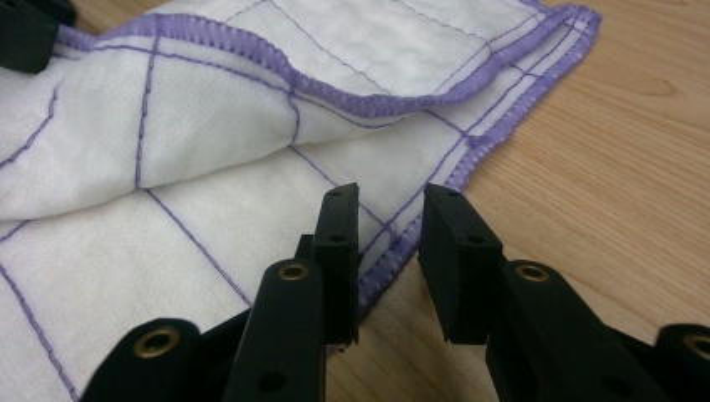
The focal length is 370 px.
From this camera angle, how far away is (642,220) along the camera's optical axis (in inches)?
4.48

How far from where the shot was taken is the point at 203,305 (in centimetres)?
10.3

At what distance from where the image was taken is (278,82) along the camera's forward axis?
3.70 inches

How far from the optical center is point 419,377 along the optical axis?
3.65 inches

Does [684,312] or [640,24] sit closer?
[684,312]

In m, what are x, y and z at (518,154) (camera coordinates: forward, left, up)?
(0.129, -0.058, 0.016)

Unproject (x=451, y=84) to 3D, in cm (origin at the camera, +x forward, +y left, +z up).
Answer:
(13.9, -3.7, 4.4)

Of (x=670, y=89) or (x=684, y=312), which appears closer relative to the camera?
(x=684, y=312)

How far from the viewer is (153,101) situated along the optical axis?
0.094 metres

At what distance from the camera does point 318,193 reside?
12.0cm

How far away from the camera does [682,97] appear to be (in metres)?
0.140

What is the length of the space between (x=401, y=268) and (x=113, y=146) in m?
0.086

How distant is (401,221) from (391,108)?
35 millimetres

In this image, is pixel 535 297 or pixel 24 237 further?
pixel 24 237

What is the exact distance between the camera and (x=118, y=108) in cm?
9.4

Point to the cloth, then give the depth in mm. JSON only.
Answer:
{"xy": [208, 126], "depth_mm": 96}

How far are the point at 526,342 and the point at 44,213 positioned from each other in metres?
0.130

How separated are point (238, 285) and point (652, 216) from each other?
130 mm
